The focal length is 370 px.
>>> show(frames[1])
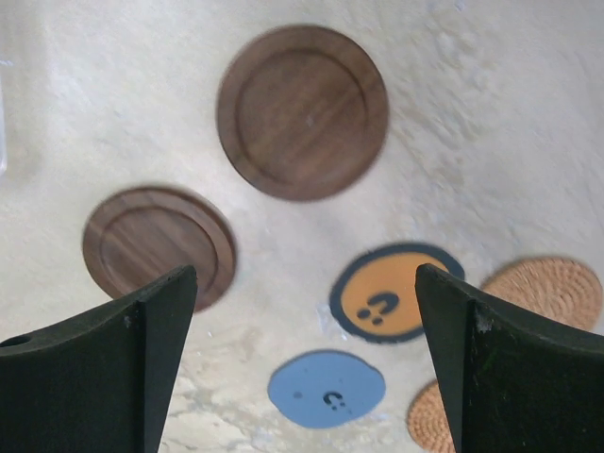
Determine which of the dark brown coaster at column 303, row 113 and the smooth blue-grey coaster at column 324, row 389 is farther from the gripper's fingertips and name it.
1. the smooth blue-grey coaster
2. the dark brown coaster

1

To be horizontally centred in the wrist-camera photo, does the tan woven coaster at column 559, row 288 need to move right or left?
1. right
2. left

2

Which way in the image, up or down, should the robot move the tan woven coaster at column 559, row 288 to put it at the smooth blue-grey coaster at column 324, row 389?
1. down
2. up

1

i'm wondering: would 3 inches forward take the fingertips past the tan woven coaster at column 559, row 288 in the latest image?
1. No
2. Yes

2

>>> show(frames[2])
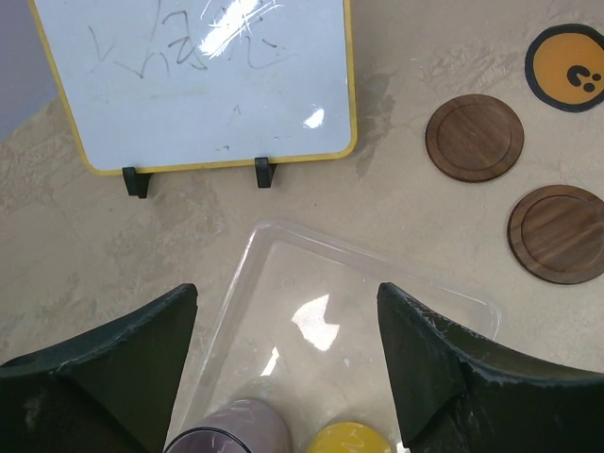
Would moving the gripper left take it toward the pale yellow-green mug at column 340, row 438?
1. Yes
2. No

2

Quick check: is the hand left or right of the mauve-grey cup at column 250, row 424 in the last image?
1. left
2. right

2

